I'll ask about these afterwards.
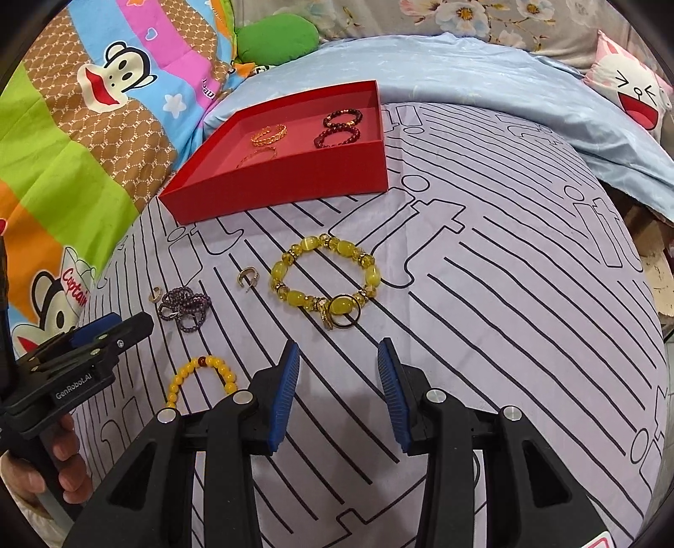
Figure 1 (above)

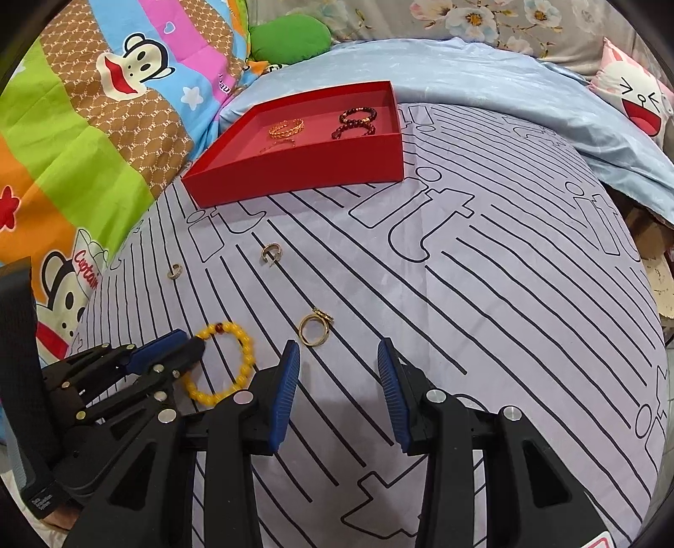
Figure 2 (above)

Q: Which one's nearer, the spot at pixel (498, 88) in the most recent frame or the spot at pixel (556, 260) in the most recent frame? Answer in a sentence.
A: The nearer one is the spot at pixel (556, 260) in the most recent frame.
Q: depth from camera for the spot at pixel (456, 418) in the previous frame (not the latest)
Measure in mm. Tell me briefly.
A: Somewhere near 65 millimetres.
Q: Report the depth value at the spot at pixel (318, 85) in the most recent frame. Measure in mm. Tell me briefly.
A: Maybe 393 millimetres.
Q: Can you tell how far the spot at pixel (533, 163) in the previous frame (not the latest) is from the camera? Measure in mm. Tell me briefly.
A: Approximately 205 millimetres.
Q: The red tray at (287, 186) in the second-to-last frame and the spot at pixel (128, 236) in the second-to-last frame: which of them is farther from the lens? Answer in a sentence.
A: I'd go with the spot at pixel (128, 236) in the second-to-last frame.
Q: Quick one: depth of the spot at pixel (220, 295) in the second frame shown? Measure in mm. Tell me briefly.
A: Somewhere near 197 millimetres.
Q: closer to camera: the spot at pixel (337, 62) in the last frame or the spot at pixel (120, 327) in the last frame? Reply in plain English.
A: The spot at pixel (120, 327) in the last frame, it seems.
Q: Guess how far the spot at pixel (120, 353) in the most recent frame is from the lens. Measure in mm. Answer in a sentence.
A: It's roughly 131 millimetres from the lens.
